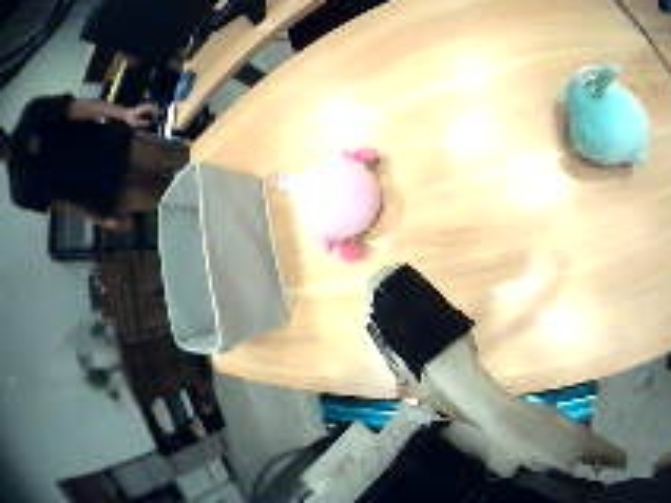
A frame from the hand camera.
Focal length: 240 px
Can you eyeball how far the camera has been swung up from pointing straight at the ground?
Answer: 33 degrees
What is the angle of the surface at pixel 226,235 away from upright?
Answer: 0 degrees
